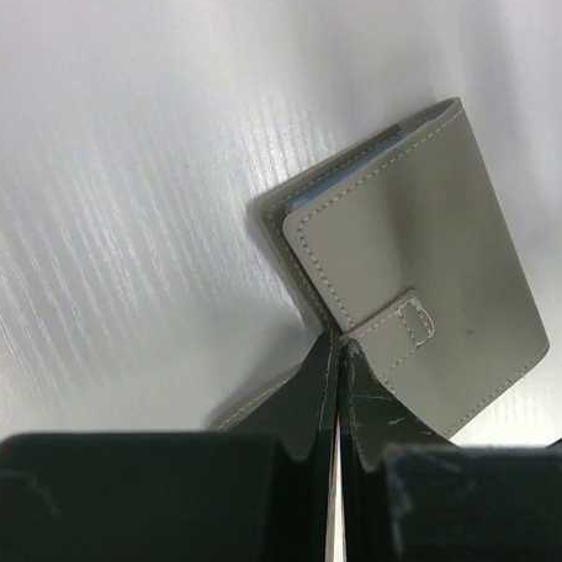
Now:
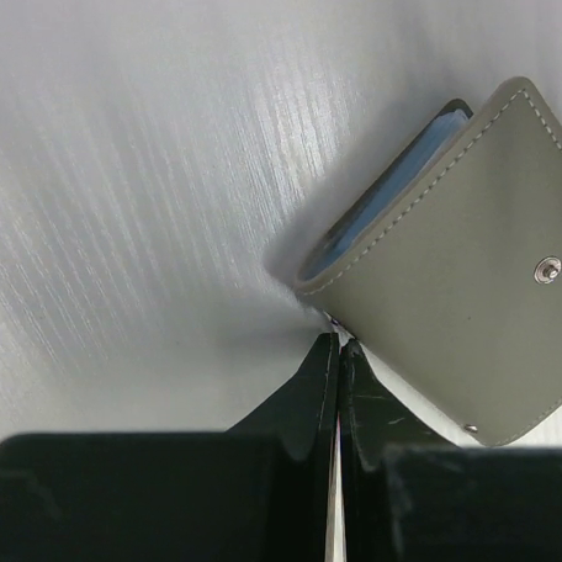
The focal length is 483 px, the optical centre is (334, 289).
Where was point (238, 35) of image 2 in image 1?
out of view
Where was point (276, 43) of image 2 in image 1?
out of view
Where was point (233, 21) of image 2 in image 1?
out of view
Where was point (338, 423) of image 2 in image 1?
on the gripper
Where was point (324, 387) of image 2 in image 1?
on the gripper
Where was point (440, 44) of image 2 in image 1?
out of view
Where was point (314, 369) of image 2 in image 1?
on the gripper
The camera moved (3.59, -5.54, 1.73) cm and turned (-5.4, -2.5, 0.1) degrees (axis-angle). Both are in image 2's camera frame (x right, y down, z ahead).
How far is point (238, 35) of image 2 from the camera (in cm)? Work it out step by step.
Same point in image 1: out of view, so can't triangulate
Depth by eye ≈ 11.8 cm
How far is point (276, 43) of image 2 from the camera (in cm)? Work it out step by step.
Same point in image 1: out of view, so can't triangulate
Depth by eye ≈ 12.2 cm
